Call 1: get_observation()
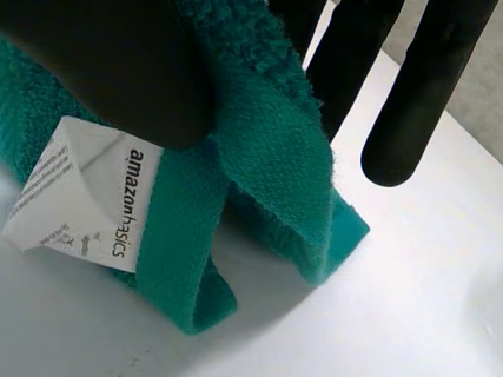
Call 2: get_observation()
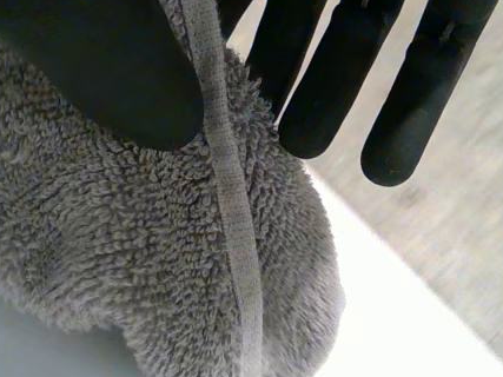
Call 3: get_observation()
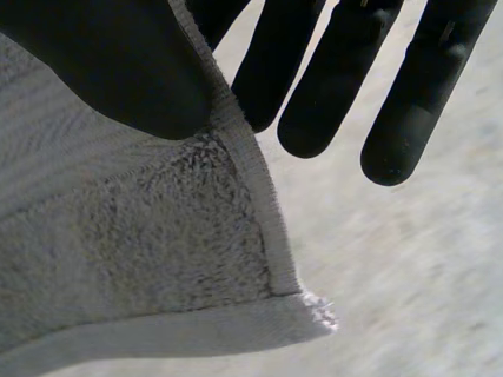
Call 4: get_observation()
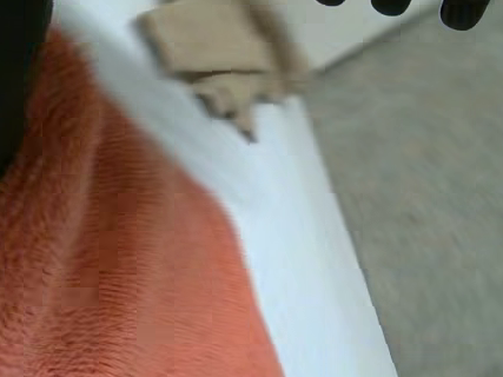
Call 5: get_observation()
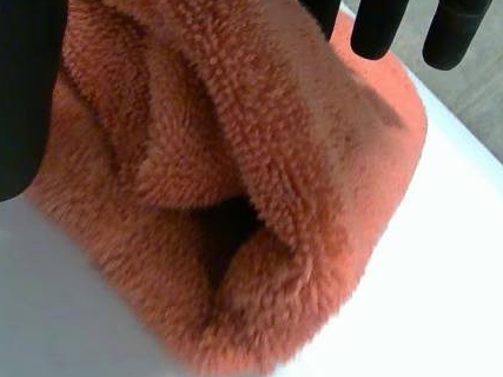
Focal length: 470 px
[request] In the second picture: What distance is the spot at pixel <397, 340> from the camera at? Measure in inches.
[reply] 15.6
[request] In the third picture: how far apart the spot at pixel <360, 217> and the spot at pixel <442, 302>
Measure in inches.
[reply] 6.7
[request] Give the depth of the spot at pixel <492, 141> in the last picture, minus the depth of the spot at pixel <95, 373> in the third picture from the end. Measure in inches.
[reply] 4.8
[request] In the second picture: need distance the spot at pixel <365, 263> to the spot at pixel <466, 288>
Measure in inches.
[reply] 6.8
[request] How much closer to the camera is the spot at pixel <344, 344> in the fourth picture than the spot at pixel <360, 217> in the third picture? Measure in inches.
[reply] 5.6
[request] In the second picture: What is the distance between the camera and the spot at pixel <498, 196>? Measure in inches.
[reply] 21.9
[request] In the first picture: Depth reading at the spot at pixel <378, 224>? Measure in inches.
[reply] 11.3
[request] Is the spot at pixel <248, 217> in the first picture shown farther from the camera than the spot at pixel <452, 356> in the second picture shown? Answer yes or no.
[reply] no
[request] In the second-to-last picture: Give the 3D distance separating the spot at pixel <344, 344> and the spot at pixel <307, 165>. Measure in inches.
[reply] 11.5
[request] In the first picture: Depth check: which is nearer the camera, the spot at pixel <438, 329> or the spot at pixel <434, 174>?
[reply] spot at pixel <438, 329>
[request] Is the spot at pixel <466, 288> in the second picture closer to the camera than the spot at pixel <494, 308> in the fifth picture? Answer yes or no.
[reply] no
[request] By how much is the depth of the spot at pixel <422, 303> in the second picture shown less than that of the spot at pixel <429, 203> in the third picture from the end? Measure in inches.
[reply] 6.1
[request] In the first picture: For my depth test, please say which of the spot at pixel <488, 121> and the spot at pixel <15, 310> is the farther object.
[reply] spot at pixel <488, 121>
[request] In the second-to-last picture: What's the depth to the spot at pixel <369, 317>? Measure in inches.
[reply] 25.0
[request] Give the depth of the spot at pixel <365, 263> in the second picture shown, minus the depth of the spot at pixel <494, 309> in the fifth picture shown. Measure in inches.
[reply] 10.0
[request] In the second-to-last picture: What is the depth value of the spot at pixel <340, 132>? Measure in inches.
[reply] 32.9
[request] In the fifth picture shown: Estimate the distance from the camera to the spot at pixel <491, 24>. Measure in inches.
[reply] 23.1
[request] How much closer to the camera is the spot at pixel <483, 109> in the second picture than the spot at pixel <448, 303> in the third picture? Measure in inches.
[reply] 4.0
